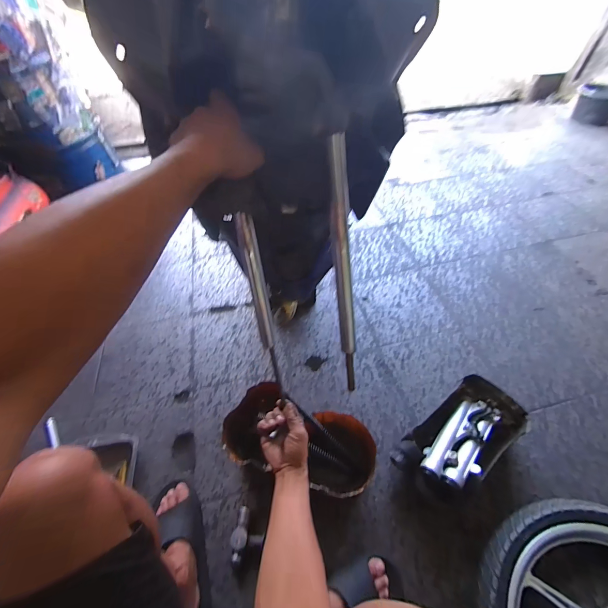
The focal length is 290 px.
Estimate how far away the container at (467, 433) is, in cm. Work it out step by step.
Edge pixels: (506, 392), (428, 480)
Physical span: about 29.4 cm
Span in pixels = sqrt((506 - 428)^2 + (480 - 392)^2) = 118 px
Depth = focal length * physical span / span in pixels = 290 * 29.4 / 118 = 72.3 cm
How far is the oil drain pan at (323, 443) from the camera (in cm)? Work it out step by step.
Edge pixels: (228, 412), (372, 476)
Physical span: about 40.3 cm
Span in pixels = sqrt((372 - 228)^2 + (476 - 412)^2) = 158 px
Depth = focal length * physical span / span in pixels = 290 * 40.3 / 158 = 74.0 cm
